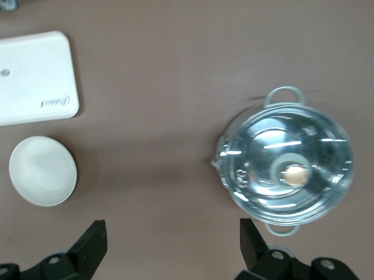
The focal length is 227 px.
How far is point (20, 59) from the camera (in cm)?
59.6
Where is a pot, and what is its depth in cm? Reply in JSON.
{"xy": [288, 172], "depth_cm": 39.1}
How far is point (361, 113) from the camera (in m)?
0.531
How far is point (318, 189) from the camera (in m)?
0.475
